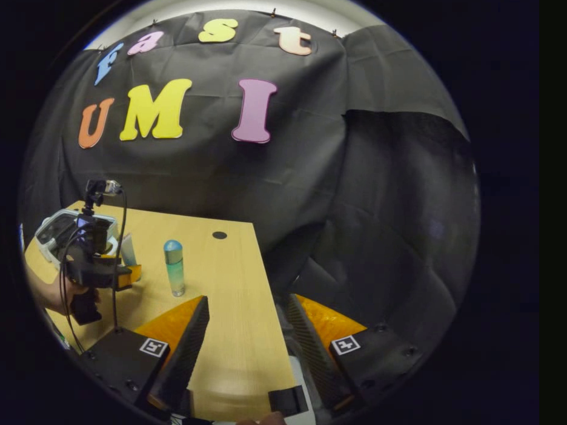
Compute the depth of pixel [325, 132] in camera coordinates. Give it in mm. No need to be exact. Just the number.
893
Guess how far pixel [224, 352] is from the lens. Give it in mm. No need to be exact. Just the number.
275
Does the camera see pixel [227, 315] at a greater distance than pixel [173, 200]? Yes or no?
no
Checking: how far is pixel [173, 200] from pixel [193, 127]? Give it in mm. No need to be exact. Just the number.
390
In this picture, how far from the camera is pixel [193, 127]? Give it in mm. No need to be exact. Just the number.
716
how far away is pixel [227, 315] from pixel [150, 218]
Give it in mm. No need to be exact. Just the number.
626
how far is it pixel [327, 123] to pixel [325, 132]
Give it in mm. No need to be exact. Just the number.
57
